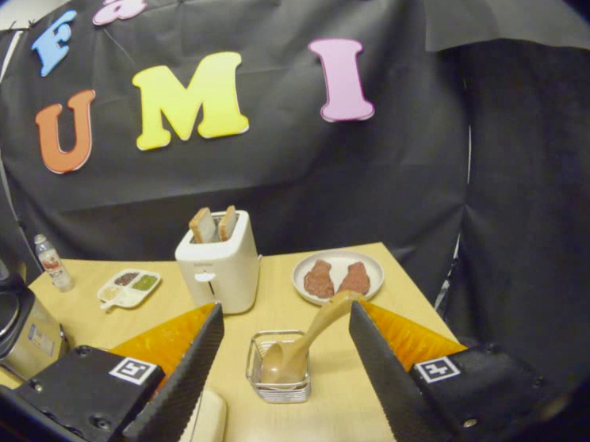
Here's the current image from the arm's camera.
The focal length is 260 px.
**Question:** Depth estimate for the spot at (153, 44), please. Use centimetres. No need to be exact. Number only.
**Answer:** 53

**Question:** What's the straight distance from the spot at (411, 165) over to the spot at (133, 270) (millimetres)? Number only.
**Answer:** 915

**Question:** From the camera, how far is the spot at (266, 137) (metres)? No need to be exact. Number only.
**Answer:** 0.68

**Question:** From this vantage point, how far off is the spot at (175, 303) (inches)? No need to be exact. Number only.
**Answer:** 19

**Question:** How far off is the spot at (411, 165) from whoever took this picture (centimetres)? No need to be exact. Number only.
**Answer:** 75

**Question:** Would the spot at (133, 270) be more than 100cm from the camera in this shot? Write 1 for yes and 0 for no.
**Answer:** 0

